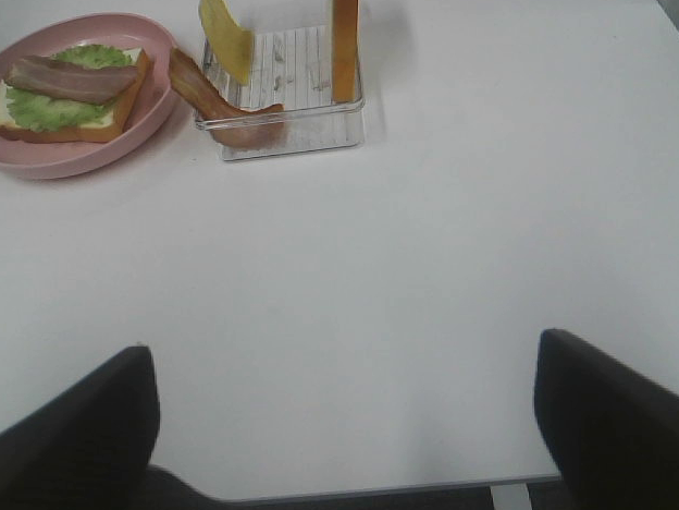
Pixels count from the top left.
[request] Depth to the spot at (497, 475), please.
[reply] Somewhere near 30.2 centimeters.
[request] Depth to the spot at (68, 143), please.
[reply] Somewhere near 47.4 centimeters.
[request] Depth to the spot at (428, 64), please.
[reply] Somewhere near 48.6 centimeters.
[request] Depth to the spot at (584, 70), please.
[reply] Somewhere near 45.8 centimeters.
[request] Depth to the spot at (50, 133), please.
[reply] Somewhere near 46.0 centimeters.
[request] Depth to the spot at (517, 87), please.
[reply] Somewhere near 45.6 centimeters.
